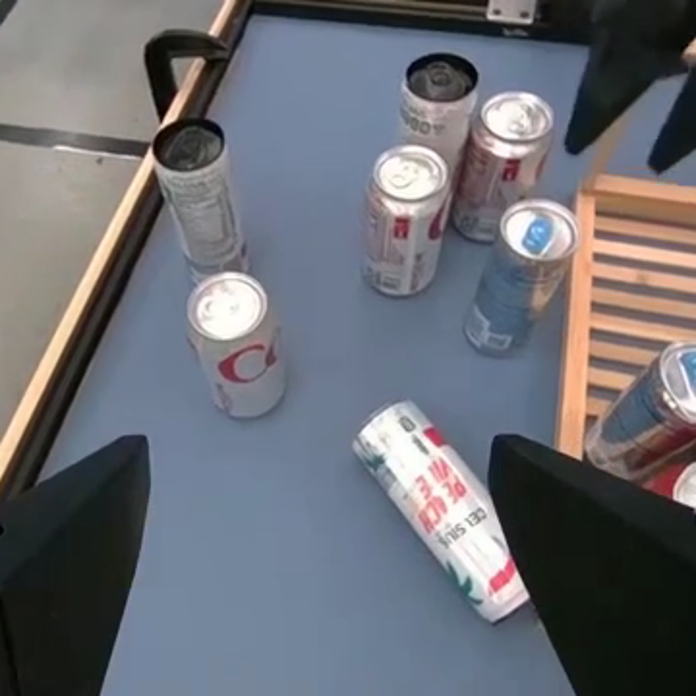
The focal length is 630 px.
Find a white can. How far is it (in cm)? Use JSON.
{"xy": [236, 331], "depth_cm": 42.3}
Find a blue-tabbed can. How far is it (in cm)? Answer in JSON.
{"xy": [536, 240], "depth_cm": 42.4}
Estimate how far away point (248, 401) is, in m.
0.497
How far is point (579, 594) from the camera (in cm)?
8.1
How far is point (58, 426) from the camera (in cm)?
53.2
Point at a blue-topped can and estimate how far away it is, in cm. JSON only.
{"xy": [691, 393], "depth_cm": 36.2}
